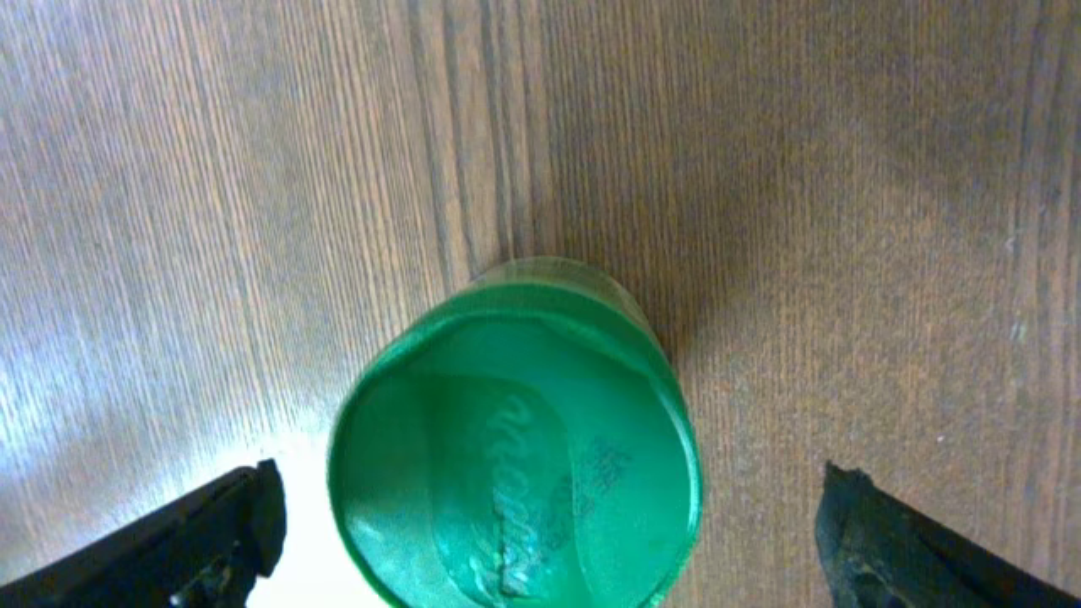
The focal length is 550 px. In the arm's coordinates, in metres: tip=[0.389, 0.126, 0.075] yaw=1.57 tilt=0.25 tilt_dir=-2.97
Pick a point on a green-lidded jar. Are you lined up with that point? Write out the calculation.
Green-lidded jar: pixel (516, 473)
Spot straight below the gripper: (534, 501)
Gap right in the picture: about -0.003 m
Gap up in the picture: about 0.005 m
Picture right, in the arm's axes = (cos(yaw), sin(yaw)) = (cos(1.57), sin(1.57)) = (0.001, 1.000)
Picture up, in the arm's axes = (-sin(yaw), cos(yaw)) = (-1.000, 0.001)
Move = gap right * picture right + gap up * picture up = -0.003 * (0.001, 1.000) + 0.005 * (-1.000, 0.001) = (-0.005, -0.003) m
New position = tip + move = (0.389, 0.126) + (-0.005, -0.003) = (0.384, 0.123) m
Distance to move = sqrt((-0.005)^2 + (-0.003)^2) = 0.006 m
Lined up (within 0.02 m)? 0.006 < 0.02, so yes
